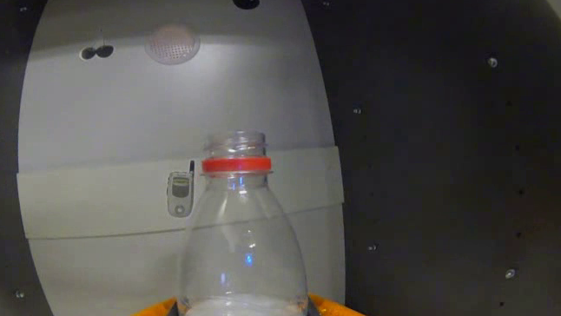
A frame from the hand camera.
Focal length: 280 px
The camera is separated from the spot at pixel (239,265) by 4 in.
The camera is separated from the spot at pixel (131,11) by 10 in.
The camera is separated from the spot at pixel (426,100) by 8 in.
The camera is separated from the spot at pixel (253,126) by 12 in.
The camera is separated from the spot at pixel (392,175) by 10 in.
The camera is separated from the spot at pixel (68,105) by 9 in.
